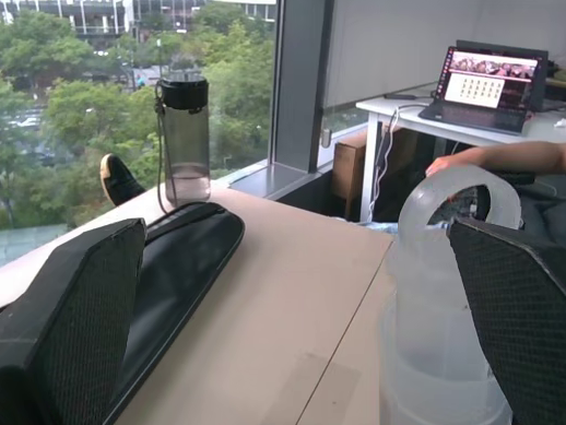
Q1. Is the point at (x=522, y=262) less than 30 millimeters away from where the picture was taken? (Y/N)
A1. N

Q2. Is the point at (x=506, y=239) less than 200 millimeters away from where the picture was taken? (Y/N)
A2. Y

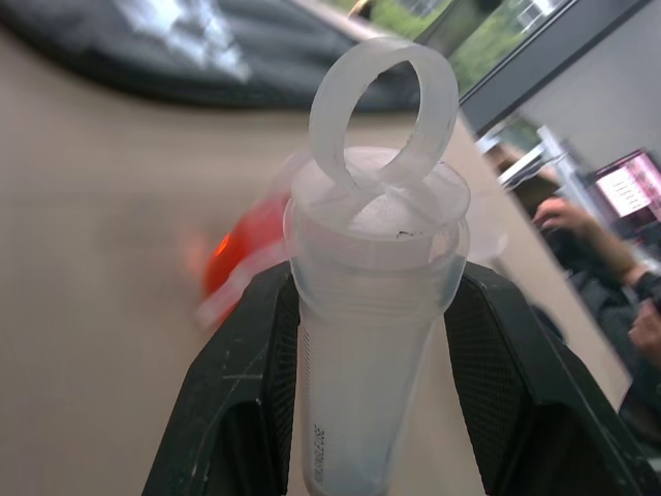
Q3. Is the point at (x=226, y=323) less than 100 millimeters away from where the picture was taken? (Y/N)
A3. Y

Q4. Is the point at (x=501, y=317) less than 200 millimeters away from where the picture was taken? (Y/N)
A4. Y

